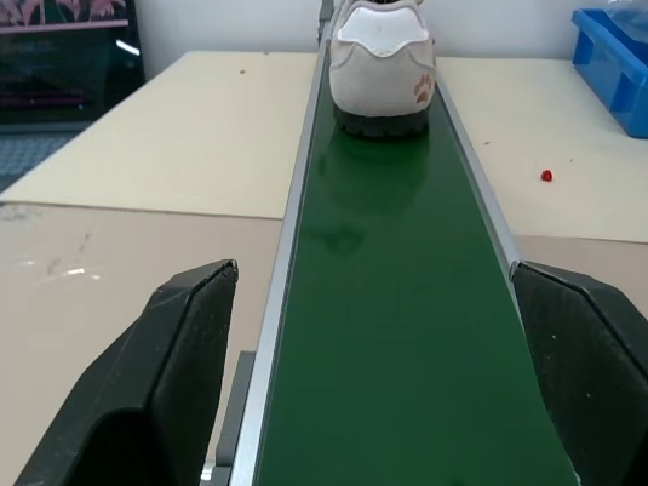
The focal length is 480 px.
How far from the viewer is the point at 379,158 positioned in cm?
25.2

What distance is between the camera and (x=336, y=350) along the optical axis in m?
0.15

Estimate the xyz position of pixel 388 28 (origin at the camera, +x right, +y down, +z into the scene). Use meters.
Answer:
(0.033, -0.110, 0.244)

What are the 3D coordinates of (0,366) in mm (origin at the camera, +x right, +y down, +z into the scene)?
(-157, 60, 231)

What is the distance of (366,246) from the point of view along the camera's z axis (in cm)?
19.1

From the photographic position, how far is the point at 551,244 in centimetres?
29.8

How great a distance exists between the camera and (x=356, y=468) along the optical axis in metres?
0.12

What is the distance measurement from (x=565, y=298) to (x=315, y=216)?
0.455ft

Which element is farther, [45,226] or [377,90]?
[45,226]

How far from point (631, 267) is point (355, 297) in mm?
204

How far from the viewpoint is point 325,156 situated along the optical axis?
0.838 feet

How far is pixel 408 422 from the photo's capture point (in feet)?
0.42

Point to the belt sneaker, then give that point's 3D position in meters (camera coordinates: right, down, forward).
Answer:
[382,66], at (0.030, -0.091, 0.246)

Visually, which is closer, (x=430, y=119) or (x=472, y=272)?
(x=472, y=272)

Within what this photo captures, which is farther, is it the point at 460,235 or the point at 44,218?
the point at 44,218

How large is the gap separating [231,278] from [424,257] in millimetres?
99

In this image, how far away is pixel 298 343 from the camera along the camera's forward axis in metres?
0.15

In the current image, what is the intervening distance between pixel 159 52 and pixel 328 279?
2.077ft
